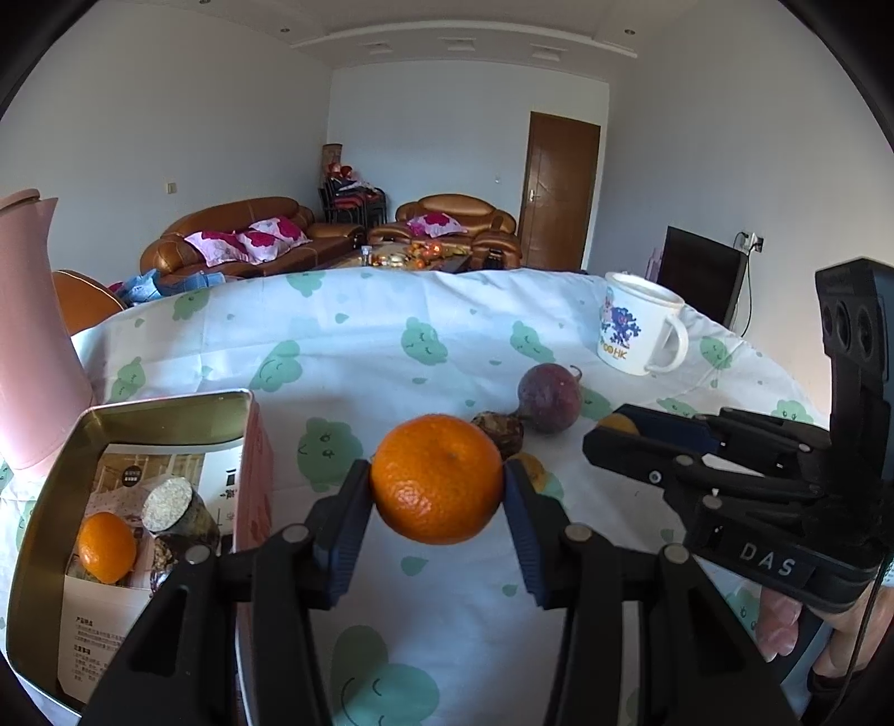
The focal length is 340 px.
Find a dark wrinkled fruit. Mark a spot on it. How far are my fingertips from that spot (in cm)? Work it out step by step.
Where the fingertips would meet: pixel (436, 471), depth ~ 13.1 cm
Dark wrinkled fruit: pixel (551, 399), depth ~ 22.5 cm
Forward = object depth - fingertip depth = 22.5 - 13.1 = 9.4 cm
Right of the fingertips ~ 7.8 cm
Down from the fingertips ~ -2.3 cm
Total distance = sqrt(forward**2 + right**2 + down**2) = sqrt(9.4**2 + 7.8**2 + (-2.3)**2) = 12.4 cm
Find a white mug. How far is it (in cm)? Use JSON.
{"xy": [641, 313], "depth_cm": 30.1}
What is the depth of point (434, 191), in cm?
374.3
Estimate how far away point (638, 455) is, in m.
0.118
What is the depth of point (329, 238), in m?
2.980
